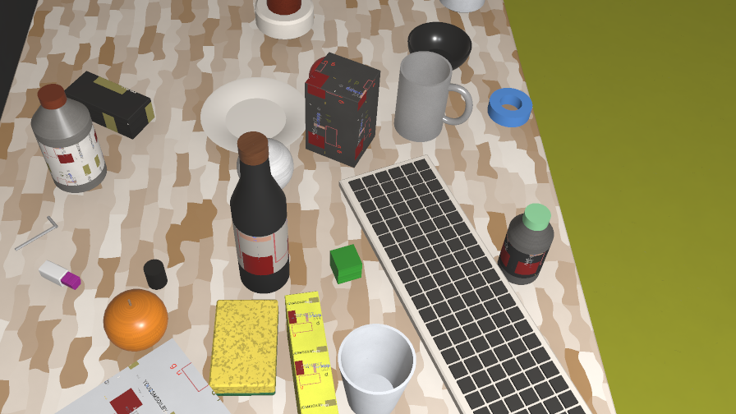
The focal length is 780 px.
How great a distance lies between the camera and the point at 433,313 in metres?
0.90

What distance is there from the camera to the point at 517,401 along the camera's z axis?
2.748ft

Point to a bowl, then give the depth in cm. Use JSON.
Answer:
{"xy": [441, 42], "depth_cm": 120.6}

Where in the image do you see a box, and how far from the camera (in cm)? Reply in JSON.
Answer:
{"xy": [341, 108], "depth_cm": 97.7}

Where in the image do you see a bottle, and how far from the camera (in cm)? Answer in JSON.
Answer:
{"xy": [259, 218], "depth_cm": 81.2}

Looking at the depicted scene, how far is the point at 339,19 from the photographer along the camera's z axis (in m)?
1.25

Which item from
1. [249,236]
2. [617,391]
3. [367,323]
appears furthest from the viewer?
[617,391]

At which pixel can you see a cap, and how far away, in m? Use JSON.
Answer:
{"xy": [155, 274], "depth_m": 0.896}

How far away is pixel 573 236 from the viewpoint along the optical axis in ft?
6.38

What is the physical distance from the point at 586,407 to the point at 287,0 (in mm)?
716

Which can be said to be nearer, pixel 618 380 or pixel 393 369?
pixel 393 369

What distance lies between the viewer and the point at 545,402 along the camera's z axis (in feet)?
2.75

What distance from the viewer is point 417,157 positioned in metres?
1.05

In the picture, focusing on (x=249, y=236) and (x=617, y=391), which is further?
(x=617, y=391)

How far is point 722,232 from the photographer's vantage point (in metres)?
1.98

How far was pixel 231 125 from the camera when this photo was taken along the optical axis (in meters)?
1.08

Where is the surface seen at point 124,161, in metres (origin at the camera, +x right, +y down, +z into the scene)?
(-0.325, -0.061, 1.039)

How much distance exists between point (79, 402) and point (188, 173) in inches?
13.53

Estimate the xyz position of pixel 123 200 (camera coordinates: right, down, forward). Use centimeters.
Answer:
(-31.4, -0.9, 99.9)

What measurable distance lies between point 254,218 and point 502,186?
1.256ft

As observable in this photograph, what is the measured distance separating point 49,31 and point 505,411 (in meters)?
0.88
